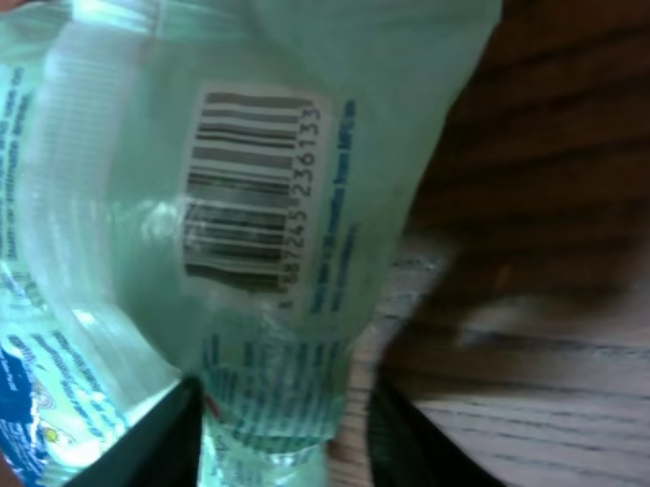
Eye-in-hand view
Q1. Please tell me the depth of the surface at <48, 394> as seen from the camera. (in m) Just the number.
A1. 0.099

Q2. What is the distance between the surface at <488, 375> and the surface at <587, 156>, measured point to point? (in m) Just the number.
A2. 0.047

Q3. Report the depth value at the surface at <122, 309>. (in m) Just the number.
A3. 0.083

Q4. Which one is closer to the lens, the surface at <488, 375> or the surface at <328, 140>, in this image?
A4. surface at <328, 140>

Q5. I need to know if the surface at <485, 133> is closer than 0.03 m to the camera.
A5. No.

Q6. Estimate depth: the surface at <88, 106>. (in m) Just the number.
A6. 0.077

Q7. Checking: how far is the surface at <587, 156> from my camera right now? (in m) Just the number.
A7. 0.068

